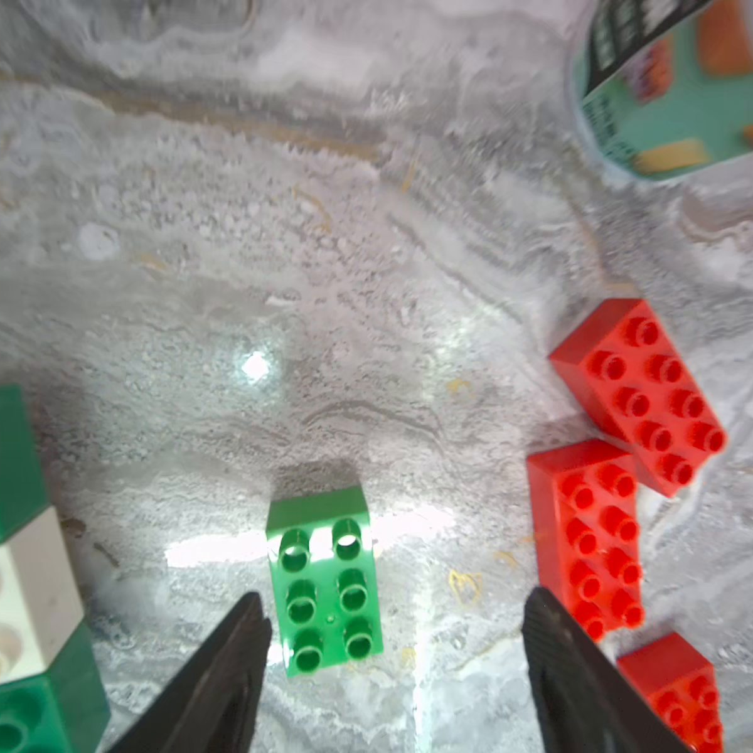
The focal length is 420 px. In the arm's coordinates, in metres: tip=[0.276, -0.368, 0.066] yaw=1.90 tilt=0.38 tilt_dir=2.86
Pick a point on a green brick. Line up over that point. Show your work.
Green brick: pixel (320, 537)
Spot straight below the gripper: (370, 521)
Gap right in the image ≈ -0.016 m
Gap up in the image ≈ -0.003 m
Image right, in the arm's axes = (cos(yaw), sin(yaw)) = (cos(1.90), sin(1.90)) = (-0.323, 0.946)
Image up, in the arm's axes = (-sin(yaw), cos(yaw)) = (-0.946, -0.323)
Move = gap right × image right + gap up × image up = -0.016 × (-0.323, 0.946) + (-0.003) × (-0.946, -0.323) = (0.008, -0.014) m
New position = tip + move = (0.276, -0.368) + (0.008, -0.014) = (0.284, -0.382) m
Length of the move = √(0.008² + (-0.014)²) = 0.016 m
Already lined up (within 0.02 m)? 0.016 < 0.02, so yes
